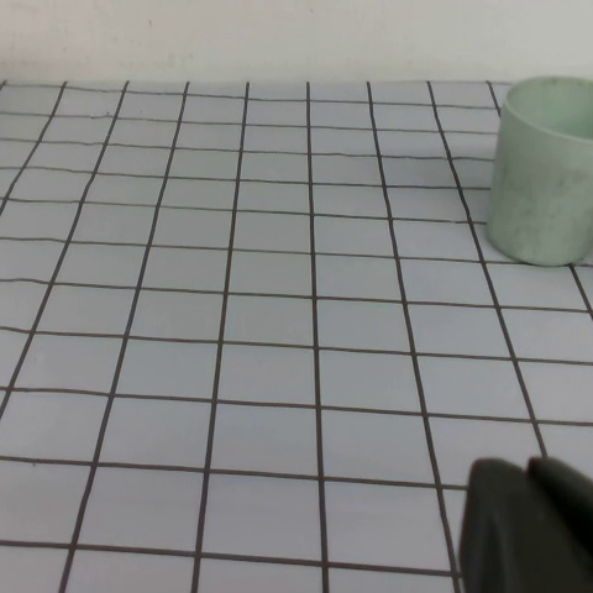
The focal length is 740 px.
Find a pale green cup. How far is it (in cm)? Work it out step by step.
Pixel: (551, 166)
Edge pixels: (547, 266), (567, 78)
Size in pixels = sqrt((567 - 547)**2 + (266 - 78)**2) = 189 px
Real size ~ 9.8 cm
Distance = focal length * real size / size in pixels = 740 * 9.8 / 189 = 38.4 cm
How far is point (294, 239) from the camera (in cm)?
40.5
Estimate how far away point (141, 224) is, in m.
0.411
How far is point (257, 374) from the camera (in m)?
0.329
